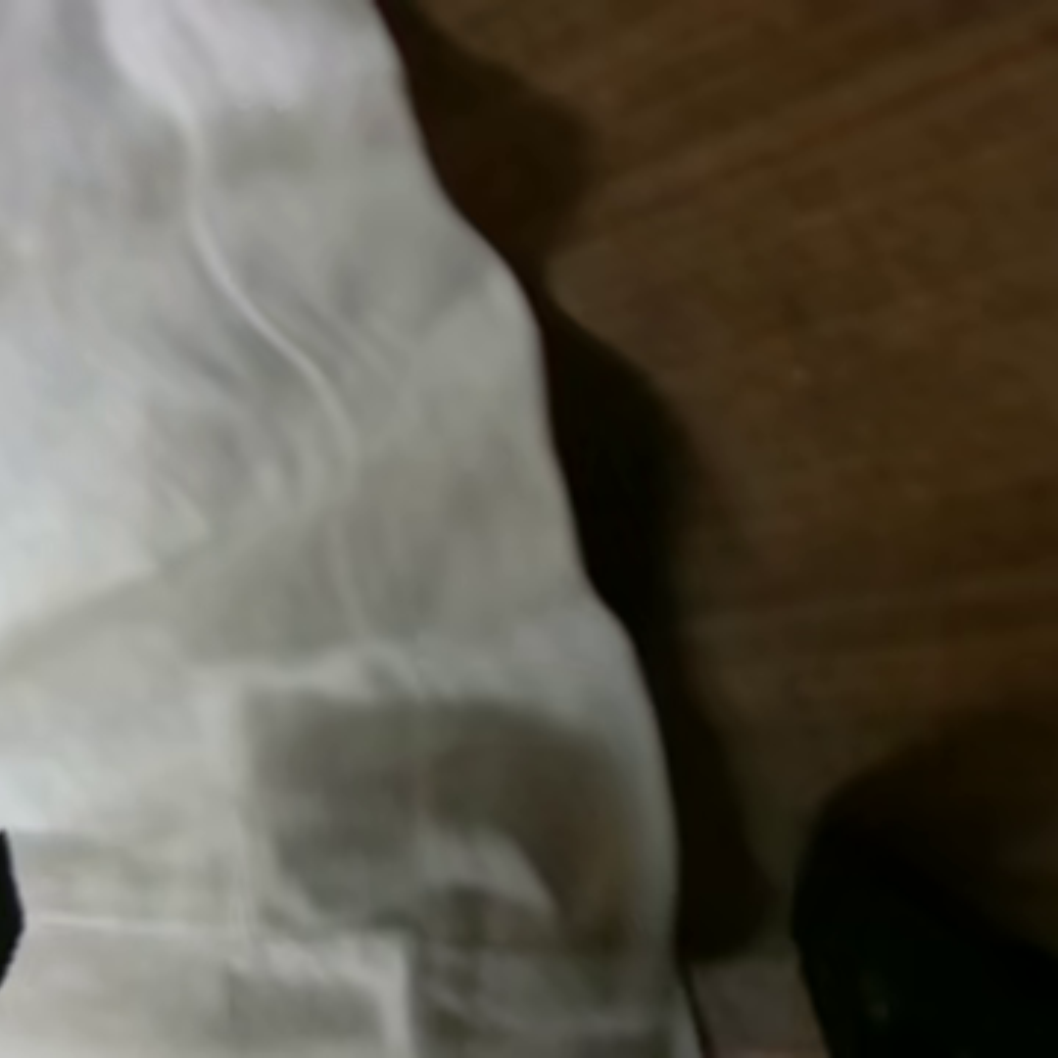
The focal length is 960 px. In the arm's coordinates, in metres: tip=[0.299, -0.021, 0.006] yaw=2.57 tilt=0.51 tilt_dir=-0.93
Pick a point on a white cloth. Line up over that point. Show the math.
White cloth: pixel (86, 568)
Spot straight below the gripper: (467, 807)
Gap right in the picture ≈ -0.059 m
Gap up in the picture ≈ 0.018 m
Picture right, in the arm's axes = (cos(yaw), sin(yaw)) = (cos(2.57), sin(2.57)) = (-0.841, 0.541)
Picture up, in the arm's axes = (-sin(yaw), cos(yaw)) = (-0.541, -0.841)
Move = gap right * picture right + gap up * picture up = -0.059 * (-0.841, 0.541) + 0.018 * (-0.541, -0.841) = (0.040, -0.047) m
New position = tip + move = (0.299, -0.021) + (0.040, -0.047) = (0.339, -0.068) m
Distance to move = sqrt(0.040^2 + (-0.047)^2) = 0.062 m
Lined up before moving (within 0.02 m)? 0.062 >= 0.02, so no
